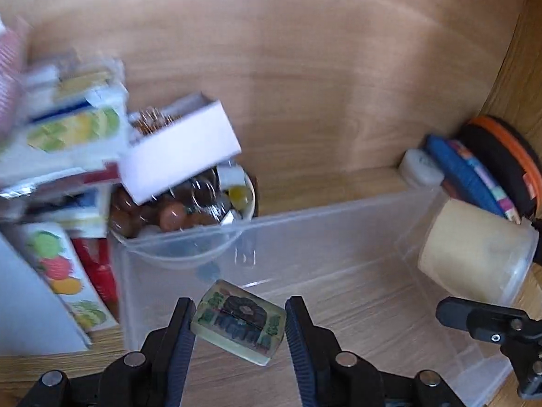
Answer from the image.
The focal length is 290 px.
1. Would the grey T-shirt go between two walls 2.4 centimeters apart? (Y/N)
I can't find the grey T-shirt in this picture.
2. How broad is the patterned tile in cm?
3.6 centimeters
